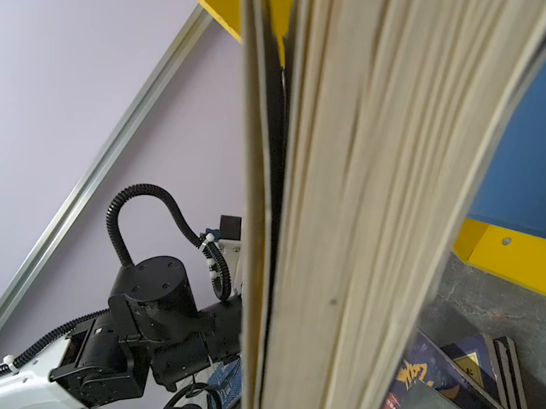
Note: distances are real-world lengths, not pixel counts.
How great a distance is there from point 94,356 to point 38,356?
3.07 inches

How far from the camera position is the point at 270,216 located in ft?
0.203

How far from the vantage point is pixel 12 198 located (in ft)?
2.206

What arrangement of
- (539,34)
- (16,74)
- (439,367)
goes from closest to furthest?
(539,34)
(439,367)
(16,74)

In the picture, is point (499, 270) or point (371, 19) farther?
point (499, 270)

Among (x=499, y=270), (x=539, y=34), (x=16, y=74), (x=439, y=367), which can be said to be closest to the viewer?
(x=539, y=34)

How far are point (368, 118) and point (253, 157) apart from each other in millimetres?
18

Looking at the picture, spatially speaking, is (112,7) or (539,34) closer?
(539,34)

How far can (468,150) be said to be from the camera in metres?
0.060

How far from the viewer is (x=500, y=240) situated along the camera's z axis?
431 mm

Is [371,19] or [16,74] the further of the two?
[16,74]

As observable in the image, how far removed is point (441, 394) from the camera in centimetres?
35.0

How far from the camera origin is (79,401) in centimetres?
39.8

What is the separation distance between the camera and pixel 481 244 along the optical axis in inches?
17.63

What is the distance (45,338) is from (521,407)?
47.0 cm

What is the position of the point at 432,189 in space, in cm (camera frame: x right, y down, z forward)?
(2.5, -0.2, 6.1)

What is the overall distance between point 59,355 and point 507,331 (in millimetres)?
458

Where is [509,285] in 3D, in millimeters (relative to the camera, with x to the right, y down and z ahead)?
(254, 82, 408)

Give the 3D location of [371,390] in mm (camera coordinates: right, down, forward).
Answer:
(17, 30, 66)

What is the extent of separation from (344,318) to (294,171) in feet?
0.080

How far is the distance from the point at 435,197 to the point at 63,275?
0.781m

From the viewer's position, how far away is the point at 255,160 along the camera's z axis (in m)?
0.062

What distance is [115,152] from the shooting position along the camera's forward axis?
67.8 centimetres
